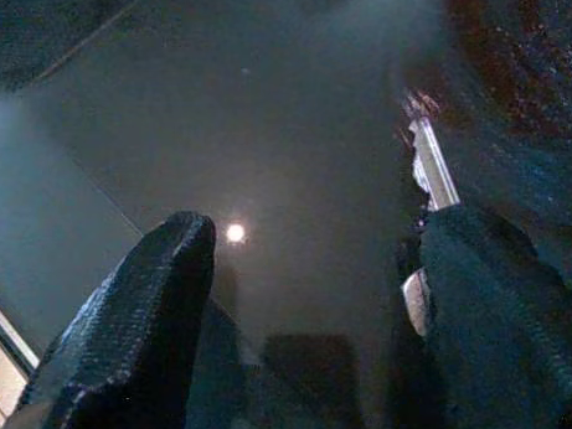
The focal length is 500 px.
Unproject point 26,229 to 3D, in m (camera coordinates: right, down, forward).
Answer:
(-0.065, 0.004, 0.125)

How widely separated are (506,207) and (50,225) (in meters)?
0.120

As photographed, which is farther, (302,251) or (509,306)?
(302,251)

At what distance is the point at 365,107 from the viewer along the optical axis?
14.9 cm

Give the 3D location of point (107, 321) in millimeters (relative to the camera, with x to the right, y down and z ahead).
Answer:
(-24, 14, 68)

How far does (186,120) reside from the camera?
14.3cm

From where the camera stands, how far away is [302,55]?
155 mm

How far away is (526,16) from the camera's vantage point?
16.7 cm

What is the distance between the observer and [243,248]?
0.128 meters

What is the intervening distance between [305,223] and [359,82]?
5.0cm

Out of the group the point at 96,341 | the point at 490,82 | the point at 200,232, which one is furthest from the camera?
the point at 490,82

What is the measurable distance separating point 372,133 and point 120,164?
0.233 feet

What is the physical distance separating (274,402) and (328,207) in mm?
50

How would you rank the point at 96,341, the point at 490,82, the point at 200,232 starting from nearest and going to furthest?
1. the point at 96,341
2. the point at 200,232
3. the point at 490,82

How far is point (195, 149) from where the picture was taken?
0.456ft

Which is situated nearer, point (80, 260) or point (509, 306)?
point (509, 306)

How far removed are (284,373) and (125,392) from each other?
0.188ft

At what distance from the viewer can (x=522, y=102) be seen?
0.152 m

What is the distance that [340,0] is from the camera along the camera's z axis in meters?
0.167

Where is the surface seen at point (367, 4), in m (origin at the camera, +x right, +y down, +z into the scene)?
(0.028, -0.071, 0.166)

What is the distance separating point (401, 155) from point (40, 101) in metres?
0.105

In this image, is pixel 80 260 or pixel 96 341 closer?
pixel 96 341

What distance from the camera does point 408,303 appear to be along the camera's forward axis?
11.7 centimetres
